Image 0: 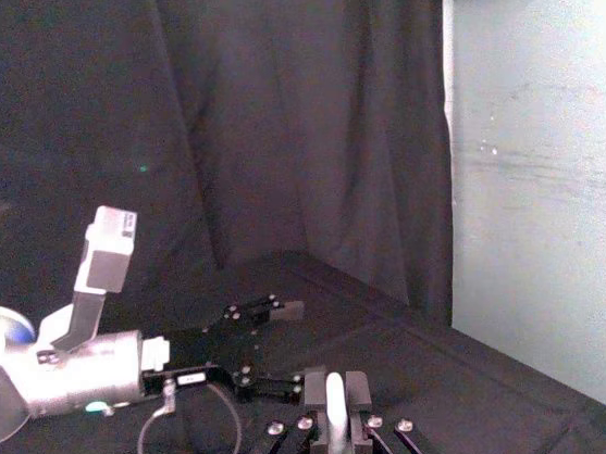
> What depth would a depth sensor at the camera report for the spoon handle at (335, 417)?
About 13.7 centimetres.
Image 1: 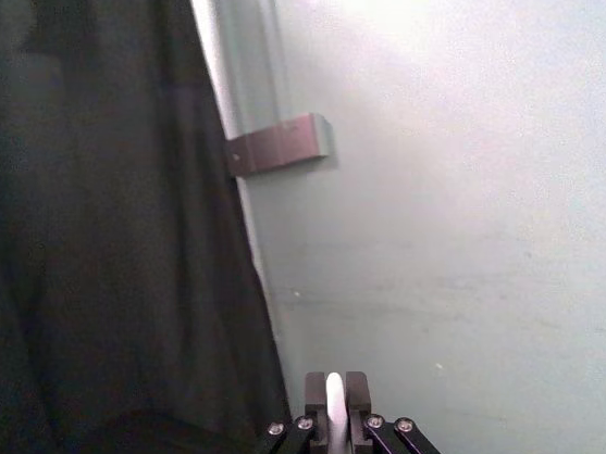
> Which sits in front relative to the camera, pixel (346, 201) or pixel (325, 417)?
Pixel (325, 417) is in front.
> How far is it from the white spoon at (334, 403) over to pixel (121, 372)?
Approximately 91.0 centimetres.
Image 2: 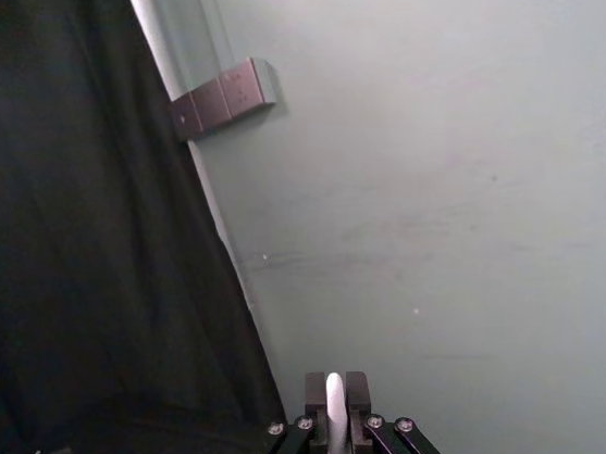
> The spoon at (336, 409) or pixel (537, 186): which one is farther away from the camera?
Pixel (537, 186).
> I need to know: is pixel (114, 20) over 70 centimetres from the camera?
yes
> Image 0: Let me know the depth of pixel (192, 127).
It's 73.9 centimetres away.
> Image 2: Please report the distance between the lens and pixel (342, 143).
Roughly 75.9 centimetres.
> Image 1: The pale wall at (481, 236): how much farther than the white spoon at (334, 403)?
Something like 57.5 centimetres.
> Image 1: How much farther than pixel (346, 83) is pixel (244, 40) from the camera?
The gap is 13.0 centimetres.
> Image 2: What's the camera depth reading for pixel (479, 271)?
Estimated at 68.6 centimetres.
